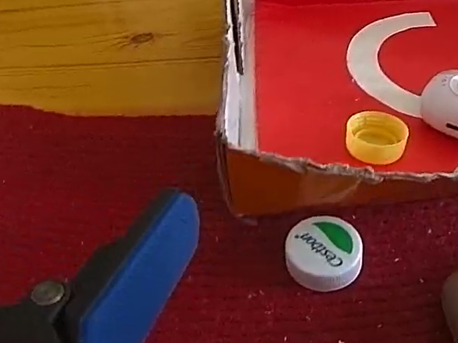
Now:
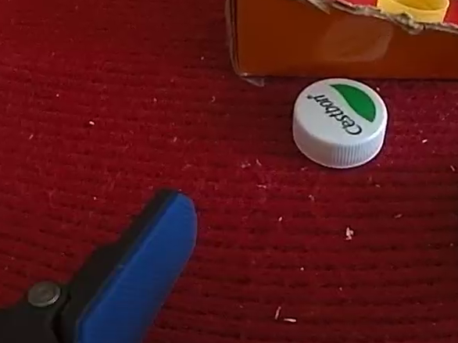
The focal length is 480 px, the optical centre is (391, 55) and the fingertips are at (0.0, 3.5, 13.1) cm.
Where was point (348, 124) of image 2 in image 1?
[330, 258]
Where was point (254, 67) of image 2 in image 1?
[247, 211]
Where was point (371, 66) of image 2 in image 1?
[346, 200]
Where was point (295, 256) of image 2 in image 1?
out of view
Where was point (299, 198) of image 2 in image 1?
[299, 319]
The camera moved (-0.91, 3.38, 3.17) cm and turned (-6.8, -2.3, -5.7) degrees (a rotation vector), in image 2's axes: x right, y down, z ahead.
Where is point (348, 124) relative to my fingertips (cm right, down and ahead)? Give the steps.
In image 1: (330, 258)
Lens distortion: too large to triangulate
Estimated depth ≈ 15.3 cm
Right of the camera = (x - centre x) * depth / focal length = (348 - 391) * 15.3 / 480 = -1.4 cm
Down from the camera = (y - centre y) * depth / focal length = (124 - 55) * 15.3 / 480 = 2.2 cm
Offset = (right, down, depth) - fingertips = (-1.4, 2.2, 15.3) - (0.0, 3.5, 13.1) = (-1.4, -1.3, 2.2) cm
Would the fingertips close on that exact spot? no
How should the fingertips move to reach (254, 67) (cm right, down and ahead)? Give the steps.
In image 1: (247, 211)
Lens distortion: too large to triangulate
Estimated depth ≈ 17.4 cm
Right of the camera = (x - centre x) * depth / focal length = (254 - 391) * 17.4 / 480 = -5.0 cm
Down from the camera = (y - centre y) * depth / focal length = (67 - 55) * 17.4 / 480 = 0.4 cm
Offset = (right, down, depth) - fingertips = (-5.0, 0.4, 17.4) - (0.0, 3.5, 13.1) = (-5.0, -3.1, 4.3) cm
Would the fingertips close on that exact spot? no
